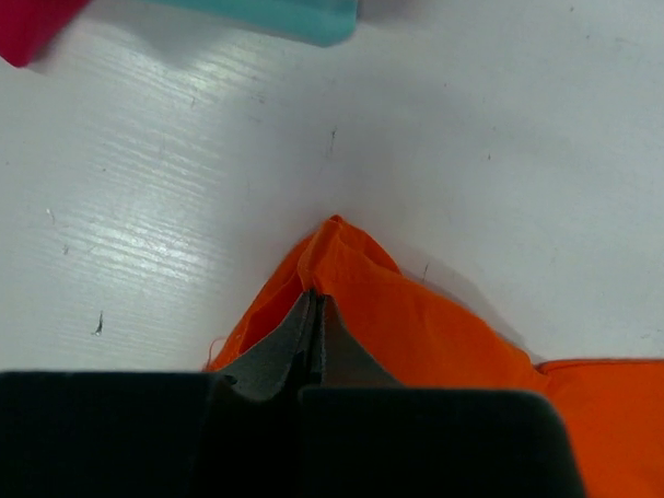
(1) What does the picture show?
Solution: A dark gripper is at a piece of orange fabric on a scuffed white surface, with parts of a teal item and a magenta item at the top edge.
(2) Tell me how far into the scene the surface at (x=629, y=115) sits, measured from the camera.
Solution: 22.2 cm
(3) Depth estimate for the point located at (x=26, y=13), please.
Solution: 15.4 cm
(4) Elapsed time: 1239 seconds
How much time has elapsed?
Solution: 1239 seconds
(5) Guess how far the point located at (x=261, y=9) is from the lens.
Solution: 16.1 cm
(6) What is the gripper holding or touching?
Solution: It appears to be pinching the orange fabric.
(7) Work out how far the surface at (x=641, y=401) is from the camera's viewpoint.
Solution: 28.5 cm
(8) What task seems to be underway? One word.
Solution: Folding
